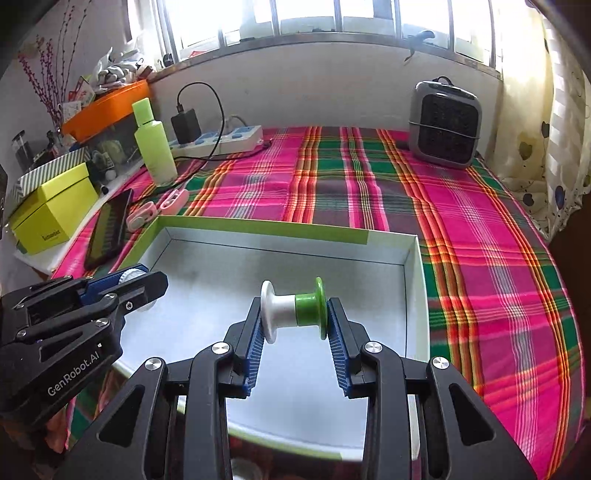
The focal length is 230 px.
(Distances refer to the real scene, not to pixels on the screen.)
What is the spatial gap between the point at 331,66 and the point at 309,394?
56.9 cm

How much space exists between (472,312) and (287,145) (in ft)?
1.19

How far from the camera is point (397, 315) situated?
0.15 metres

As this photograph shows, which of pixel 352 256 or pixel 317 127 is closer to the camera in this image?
pixel 352 256

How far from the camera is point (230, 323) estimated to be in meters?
0.16

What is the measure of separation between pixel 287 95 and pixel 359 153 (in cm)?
27.1

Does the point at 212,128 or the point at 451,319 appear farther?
the point at 212,128

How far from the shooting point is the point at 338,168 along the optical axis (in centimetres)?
29.5

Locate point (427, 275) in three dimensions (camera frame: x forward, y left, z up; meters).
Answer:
(0.168, -0.114, -0.024)

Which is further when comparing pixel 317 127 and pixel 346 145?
pixel 317 127

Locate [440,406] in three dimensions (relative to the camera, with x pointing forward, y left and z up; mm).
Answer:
(44, -43, -47)

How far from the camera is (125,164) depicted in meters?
0.44

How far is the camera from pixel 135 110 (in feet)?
0.77

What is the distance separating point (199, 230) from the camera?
0.672ft

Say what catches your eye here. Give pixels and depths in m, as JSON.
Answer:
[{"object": "spool", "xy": [294, 310], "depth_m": 0.106}]

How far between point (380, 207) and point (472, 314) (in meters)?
0.15

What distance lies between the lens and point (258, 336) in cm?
9.0

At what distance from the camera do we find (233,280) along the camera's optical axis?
7.27 inches
